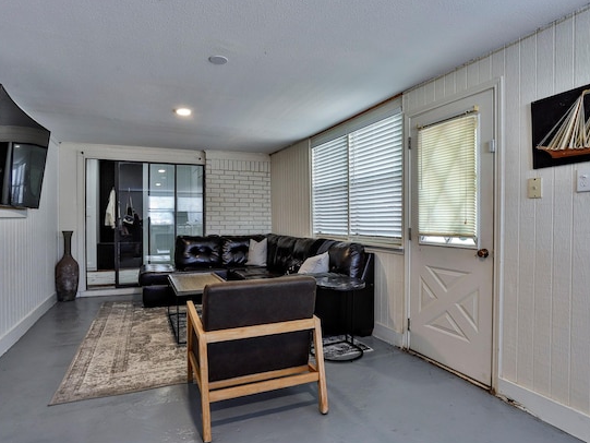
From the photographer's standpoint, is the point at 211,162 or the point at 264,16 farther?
the point at 211,162

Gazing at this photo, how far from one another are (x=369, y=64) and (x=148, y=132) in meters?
3.30

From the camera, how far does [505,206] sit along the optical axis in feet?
7.97

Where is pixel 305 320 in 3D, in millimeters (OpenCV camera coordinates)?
(68, 608, 2282)

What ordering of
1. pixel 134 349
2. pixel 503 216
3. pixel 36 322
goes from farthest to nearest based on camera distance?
pixel 36 322, pixel 134 349, pixel 503 216

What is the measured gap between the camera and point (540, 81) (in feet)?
7.25

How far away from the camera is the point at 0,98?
8.60 ft

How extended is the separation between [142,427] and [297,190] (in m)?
3.98

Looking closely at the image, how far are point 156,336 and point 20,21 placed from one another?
9.16 feet

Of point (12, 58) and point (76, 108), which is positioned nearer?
point (12, 58)

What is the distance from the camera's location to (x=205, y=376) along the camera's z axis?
6.61 ft

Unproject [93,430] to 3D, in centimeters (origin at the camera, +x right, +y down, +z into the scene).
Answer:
(-112, 116, 208)

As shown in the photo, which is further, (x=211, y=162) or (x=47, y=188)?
(x=211, y=162)

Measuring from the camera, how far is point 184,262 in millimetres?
5599

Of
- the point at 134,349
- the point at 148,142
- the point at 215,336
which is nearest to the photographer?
the point at 215,336

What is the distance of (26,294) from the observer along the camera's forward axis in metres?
3.98

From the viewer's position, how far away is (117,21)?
6.87 ft

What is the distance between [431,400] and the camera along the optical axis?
240 centimetres

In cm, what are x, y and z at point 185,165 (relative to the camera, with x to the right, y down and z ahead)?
(-186, -96, 633)

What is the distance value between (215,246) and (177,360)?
9.40 feet

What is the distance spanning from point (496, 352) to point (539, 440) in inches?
23.2

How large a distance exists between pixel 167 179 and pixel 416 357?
192 inches

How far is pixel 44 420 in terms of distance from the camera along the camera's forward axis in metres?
2.18
